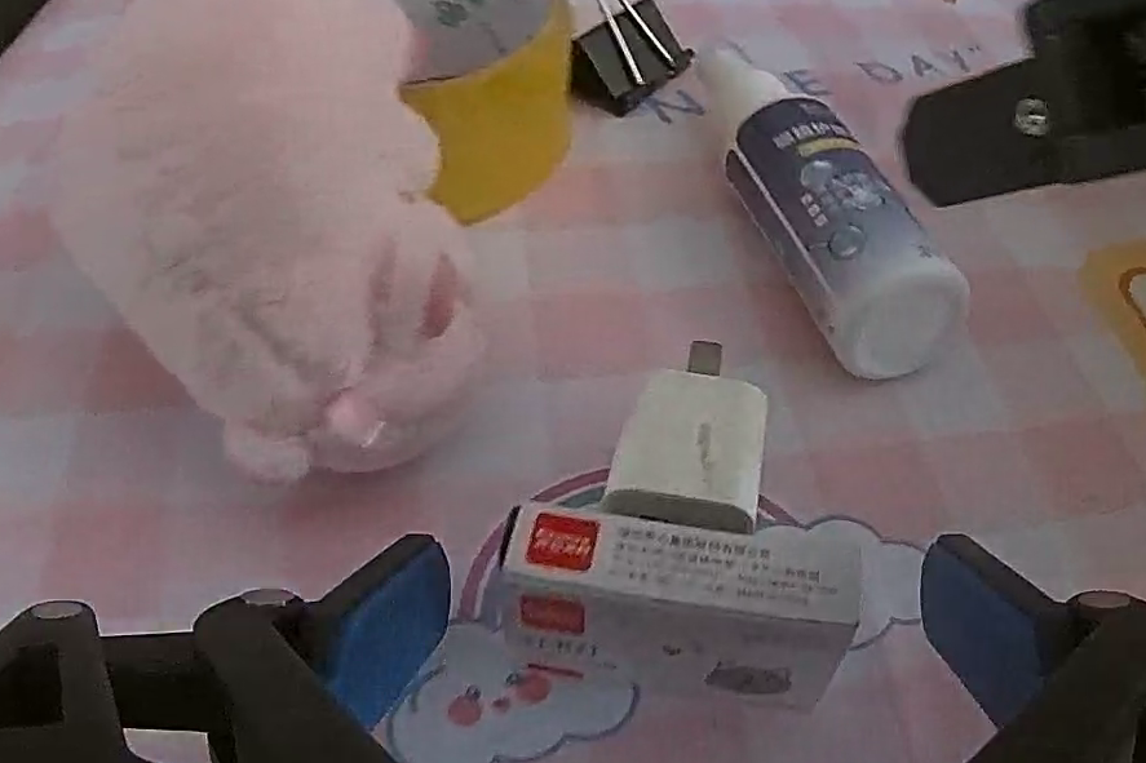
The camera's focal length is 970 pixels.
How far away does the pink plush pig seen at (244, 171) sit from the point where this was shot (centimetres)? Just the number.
14.8
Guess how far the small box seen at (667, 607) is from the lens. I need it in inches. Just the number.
5.5
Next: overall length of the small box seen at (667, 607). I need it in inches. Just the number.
2.1
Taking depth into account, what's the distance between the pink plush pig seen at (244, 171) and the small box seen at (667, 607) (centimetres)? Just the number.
9.8
